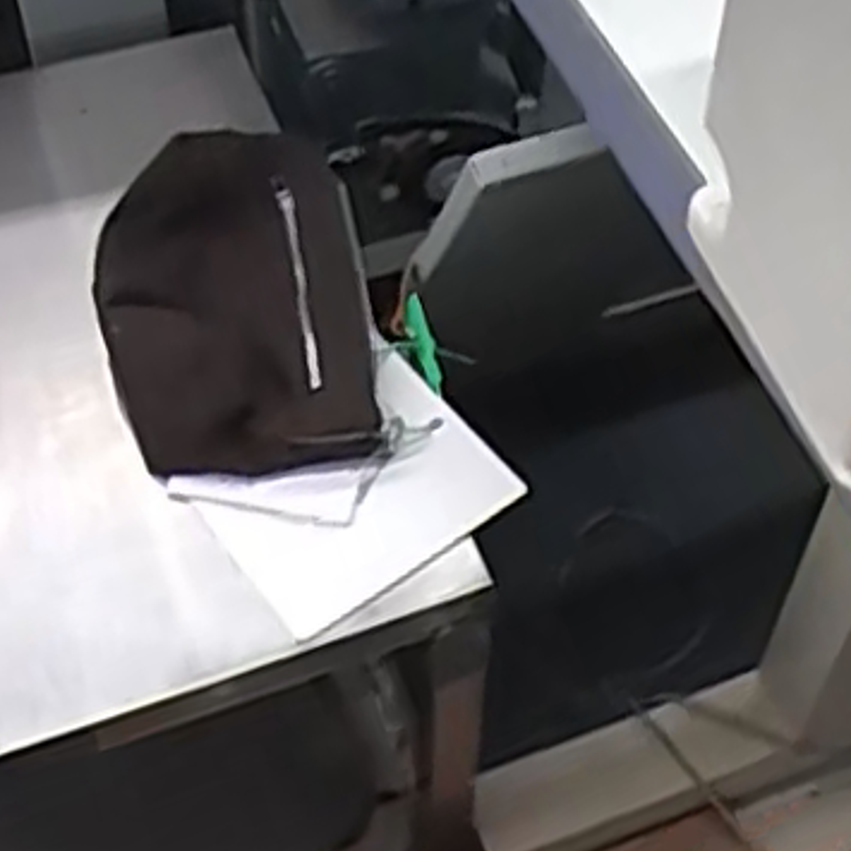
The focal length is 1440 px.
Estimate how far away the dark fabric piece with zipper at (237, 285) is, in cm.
78.4
